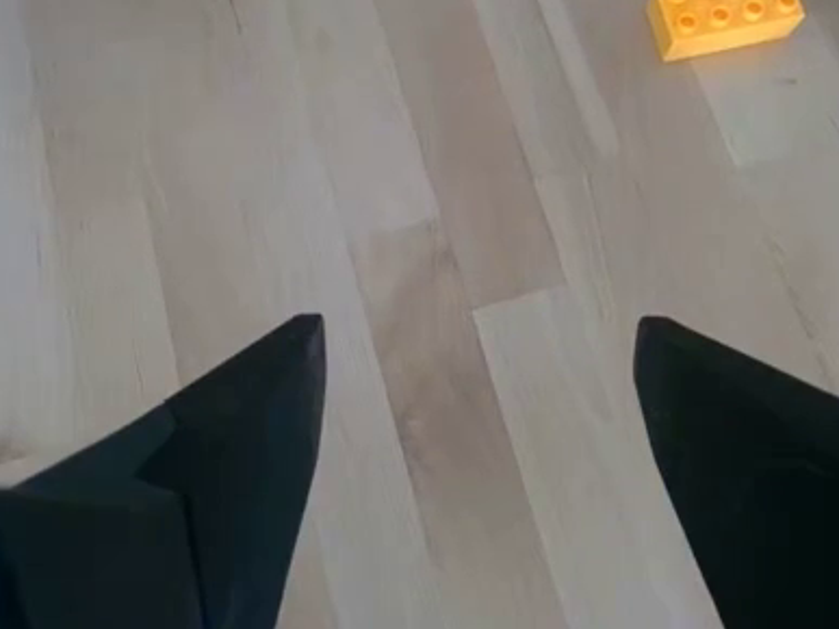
**Is the yellow-orange block at (727, 11) leftwards compared to the claw?**
No

**How far ahead of the fingertips, in the direction they point, is the yellow-orange block at (727, 11)?**
256 millimeters

**Would the jaws have to travel up or down in the wrist-cam image to be aimed directly at the yellow-orange block at (727, 11)?**
Up

